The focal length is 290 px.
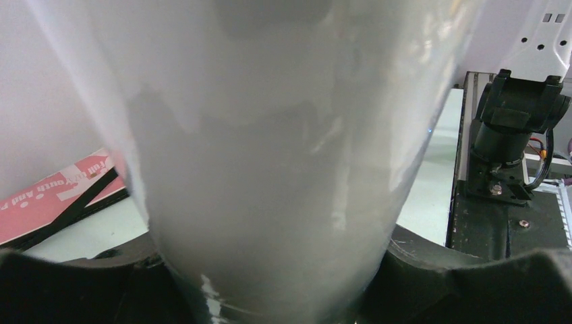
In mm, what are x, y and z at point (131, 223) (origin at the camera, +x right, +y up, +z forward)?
(-250, -97, 461)

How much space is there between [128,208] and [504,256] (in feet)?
1.80

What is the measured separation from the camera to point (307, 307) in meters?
0.07

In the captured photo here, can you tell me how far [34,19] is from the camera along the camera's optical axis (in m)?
0.53

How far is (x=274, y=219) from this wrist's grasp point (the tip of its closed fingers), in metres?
0.10

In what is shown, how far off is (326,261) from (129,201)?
52.7 cm

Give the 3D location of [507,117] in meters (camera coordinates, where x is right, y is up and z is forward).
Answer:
(0.284, 0.059, 0.372)

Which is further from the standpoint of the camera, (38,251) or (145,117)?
(38,251)

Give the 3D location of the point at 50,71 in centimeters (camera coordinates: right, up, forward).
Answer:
(-46.7, 17.9, 56.4)

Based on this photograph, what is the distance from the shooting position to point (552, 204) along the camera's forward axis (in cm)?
38.2

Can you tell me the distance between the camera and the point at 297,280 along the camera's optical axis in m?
0.06

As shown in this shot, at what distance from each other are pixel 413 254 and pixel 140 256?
67 mm

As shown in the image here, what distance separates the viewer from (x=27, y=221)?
18.50 inches

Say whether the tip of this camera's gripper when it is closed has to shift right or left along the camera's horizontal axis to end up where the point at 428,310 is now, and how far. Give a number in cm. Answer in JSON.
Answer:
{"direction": "right", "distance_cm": 3.1}

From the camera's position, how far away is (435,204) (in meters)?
0.42

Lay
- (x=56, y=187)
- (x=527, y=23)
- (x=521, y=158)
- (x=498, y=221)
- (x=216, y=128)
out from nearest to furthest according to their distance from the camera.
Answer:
(x=216, y=128) < (x=527, y=23) < (x=498, y=221) < (x=521, y=158) < (x=56, y=187)

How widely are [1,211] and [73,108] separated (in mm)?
235

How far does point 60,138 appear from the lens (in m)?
0.60

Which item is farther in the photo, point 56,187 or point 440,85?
point 56,187

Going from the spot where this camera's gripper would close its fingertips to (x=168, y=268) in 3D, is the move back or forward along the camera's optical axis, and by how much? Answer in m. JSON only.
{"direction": "back", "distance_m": 0.080}

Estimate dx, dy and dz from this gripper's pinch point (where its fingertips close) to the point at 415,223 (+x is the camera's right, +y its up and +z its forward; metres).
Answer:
(0.176, -0.066, 0.245)

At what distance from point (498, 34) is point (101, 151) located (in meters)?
0.88

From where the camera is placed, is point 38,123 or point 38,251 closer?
point 38,251

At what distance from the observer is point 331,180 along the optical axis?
0.05 metres

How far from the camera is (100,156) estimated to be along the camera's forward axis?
1.948 feet

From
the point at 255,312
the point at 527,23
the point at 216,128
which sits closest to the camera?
the point at 216,128
